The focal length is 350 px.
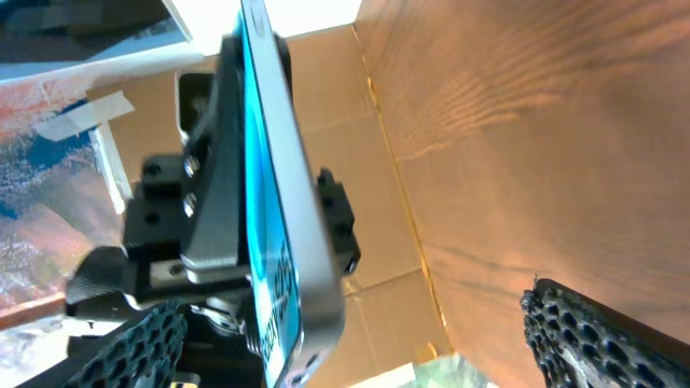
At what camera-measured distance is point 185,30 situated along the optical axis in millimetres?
700

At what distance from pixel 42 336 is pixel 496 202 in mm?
917

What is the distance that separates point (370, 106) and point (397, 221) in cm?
27.4

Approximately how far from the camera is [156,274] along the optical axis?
143 millimetres

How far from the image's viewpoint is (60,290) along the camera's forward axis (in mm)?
728

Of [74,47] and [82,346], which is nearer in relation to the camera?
[82,346]

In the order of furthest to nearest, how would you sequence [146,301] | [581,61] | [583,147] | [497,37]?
1. [497,37]
2. [583,147]
3. [581,61]
4. [146,301]

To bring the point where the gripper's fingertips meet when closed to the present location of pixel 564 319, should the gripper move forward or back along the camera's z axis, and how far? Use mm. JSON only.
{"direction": "back", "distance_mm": 19}

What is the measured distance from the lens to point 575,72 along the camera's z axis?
0.291 m

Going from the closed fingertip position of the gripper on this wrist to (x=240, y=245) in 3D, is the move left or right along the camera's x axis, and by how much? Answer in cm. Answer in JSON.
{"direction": "left", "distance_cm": 3.7}

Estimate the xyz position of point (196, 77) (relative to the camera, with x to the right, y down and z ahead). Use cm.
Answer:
(-8.1, -6.5, 19.6)

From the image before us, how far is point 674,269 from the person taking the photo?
0.853 feet

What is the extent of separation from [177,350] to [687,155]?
313 millimetres

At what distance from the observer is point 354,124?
805mm

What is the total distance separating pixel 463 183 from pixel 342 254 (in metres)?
0.425

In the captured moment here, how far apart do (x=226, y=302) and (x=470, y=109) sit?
400 millimetres

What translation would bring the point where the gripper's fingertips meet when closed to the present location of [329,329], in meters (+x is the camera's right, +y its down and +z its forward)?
(-0.002, -0.012, -0.037)

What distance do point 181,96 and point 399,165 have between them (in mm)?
634

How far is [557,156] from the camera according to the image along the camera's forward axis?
1.107ft

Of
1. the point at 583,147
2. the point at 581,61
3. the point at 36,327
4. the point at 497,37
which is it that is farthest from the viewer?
the point at 36,327

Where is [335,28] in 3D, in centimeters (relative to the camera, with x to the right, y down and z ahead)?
(-1.4, -38.0, 81.1)

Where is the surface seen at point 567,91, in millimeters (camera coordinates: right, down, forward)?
(198, -88, 303)

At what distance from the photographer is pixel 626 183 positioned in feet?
0.905

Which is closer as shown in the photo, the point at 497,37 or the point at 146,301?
the point at 146,301

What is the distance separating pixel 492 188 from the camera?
18.14 inches

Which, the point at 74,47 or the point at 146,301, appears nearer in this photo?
the point at 146,301

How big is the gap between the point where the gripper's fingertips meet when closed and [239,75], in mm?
77
